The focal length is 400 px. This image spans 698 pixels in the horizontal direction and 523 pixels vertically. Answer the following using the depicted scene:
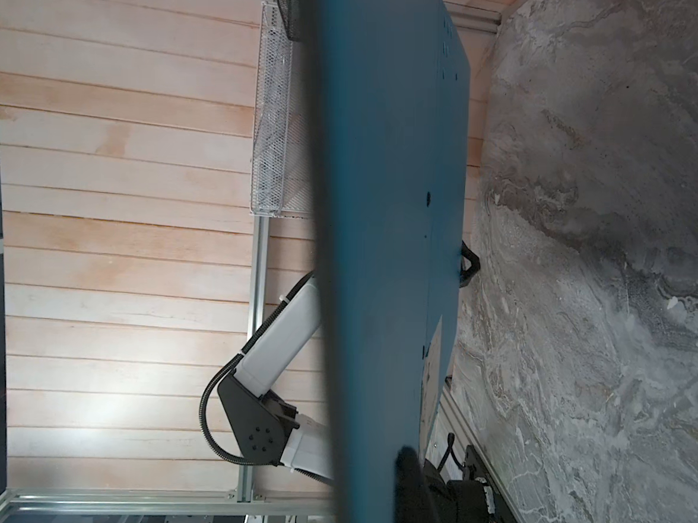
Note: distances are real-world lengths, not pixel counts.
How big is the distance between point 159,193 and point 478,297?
2.157 feet

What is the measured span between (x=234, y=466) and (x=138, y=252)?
0.49 metres

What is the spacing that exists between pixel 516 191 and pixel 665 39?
0.29m

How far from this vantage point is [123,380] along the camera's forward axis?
2.919 ft

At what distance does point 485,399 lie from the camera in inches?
26.63

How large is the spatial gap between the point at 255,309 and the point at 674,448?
0.71 m

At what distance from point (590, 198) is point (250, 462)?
53.4 centimetres

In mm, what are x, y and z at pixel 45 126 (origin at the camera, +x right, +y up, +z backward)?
(-574, 244, -797)

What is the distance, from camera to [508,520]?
56.1 centimetres

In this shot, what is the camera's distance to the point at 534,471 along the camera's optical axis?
0.51 meters

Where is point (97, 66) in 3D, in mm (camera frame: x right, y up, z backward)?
(-472, 349, -780)

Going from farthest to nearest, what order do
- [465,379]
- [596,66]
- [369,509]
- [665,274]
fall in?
[465,379]
[596,66]
[665,274]
[369,509]

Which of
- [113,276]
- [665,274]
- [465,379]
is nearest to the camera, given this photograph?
[665,274]

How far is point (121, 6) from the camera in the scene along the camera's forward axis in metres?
0.76

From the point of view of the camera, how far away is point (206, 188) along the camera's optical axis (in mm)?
831

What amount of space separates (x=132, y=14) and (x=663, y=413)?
97.8cm

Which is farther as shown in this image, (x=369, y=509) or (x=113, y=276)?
(x=113, y=276)

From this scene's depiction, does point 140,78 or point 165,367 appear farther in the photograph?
point 165,367

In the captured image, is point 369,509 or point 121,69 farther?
point 121,69

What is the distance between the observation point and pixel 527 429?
21.13 inches

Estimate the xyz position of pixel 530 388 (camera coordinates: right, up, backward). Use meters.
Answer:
(0.252, -0.164, -0.539)

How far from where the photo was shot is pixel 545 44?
550 mm

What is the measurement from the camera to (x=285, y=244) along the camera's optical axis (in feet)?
2.81
